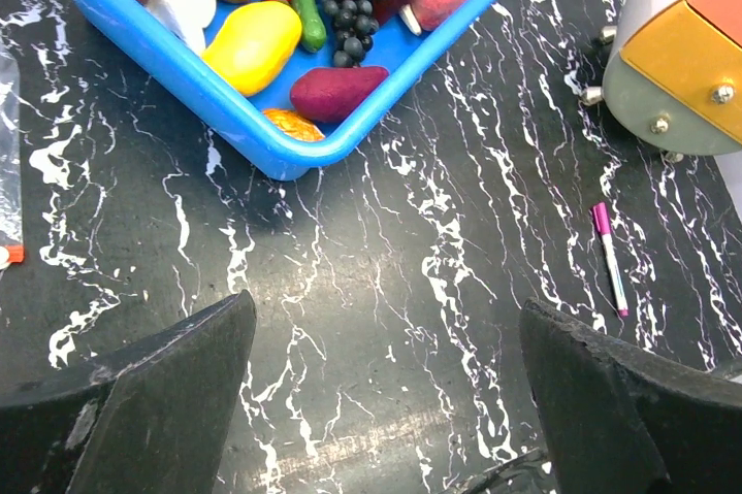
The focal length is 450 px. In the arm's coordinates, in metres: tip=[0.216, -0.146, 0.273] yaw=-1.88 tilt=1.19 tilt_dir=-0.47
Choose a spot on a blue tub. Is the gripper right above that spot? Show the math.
Blue tub: pixel (223, 104)
Going straight down, the gripper lands at: (277, 352)
Offset right in the picture: about -0.064 m
Offset up in the picture: about 0.153 m
Picture right, in the arm's axes = (cos(yaw), sin(yaw)) = (cos(-1.88), sin(-1.88)) = (-0.304, -0.953)
Picture up, in the arm's axes = (-sin(yaw), cos(yaw)) = (0.953, -0.304)
Move = offset right * picture right + offset up * picture up = -0.064 * (-0.304, -0.953) + 0.153 * (0.953, -0.304) = (0.165, 0.014) m
Target = tip + move = (0.216, -0.146) + (0.165, 0.014) = (0.381, -0.132) m
Length of the move = sqrt(0.165^2 + 0.014^2) = 0.166 m
Lined up (within 0.02 m)? 0.166 >= 0.02, so no
